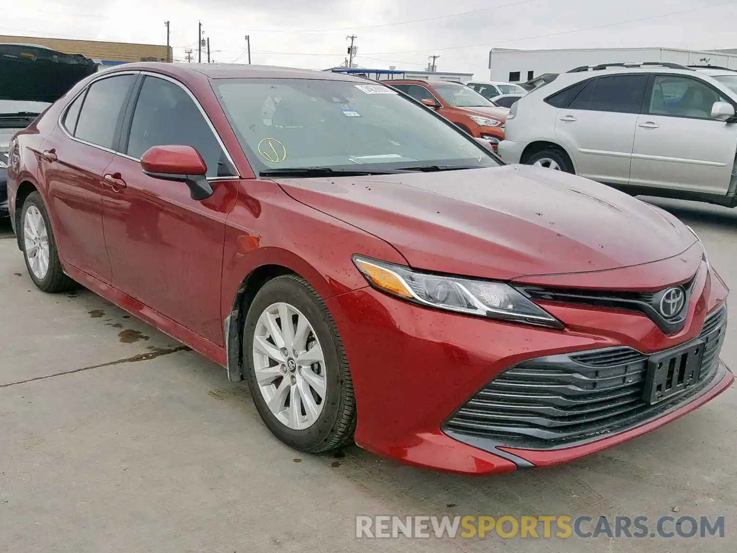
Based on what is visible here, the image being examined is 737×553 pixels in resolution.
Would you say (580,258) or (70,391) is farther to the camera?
(70,391)

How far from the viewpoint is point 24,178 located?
498cm

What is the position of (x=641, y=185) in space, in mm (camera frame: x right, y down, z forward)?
(2948, -984, 7937)

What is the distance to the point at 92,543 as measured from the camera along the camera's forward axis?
7.73 ft

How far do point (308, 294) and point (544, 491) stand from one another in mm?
1137

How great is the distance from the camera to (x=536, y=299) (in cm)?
235

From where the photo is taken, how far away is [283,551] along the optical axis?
7.66 feet

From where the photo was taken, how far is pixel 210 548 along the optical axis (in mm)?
2345

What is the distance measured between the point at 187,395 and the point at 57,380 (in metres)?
0.70

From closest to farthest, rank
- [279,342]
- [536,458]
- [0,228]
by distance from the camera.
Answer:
1. [536,458]
2. [279,342]
3. [0,228]

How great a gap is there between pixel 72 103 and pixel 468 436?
3556mm

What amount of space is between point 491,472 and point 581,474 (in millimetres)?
692

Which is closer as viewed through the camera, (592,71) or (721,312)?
(721,312)

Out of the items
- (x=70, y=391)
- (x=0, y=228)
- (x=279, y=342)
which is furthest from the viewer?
(x=0, y=228)

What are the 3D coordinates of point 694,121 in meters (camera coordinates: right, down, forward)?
(3.35, -1.59, 7.57)

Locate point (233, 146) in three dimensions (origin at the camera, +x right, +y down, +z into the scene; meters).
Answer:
(-0.59, -0.57, 3.22)

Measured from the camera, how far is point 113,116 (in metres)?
4.12

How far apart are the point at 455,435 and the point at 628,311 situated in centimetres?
70

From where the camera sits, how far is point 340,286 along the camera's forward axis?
2.55 metres

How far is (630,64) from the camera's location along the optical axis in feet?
28.2

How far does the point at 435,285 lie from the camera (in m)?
2.40

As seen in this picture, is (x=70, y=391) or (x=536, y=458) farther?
(x=70, y=391)

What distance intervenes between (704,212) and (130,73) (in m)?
7.17
